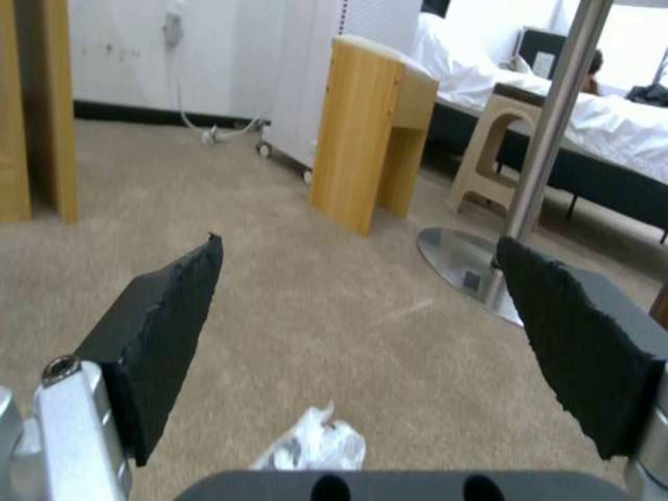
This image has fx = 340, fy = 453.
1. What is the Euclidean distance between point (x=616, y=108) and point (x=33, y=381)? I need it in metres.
2.192 metres
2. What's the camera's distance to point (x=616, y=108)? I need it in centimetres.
161.2 centimetres
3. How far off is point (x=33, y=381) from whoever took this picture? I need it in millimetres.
412 millimetres
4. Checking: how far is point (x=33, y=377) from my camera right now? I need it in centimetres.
41.5 centimetres
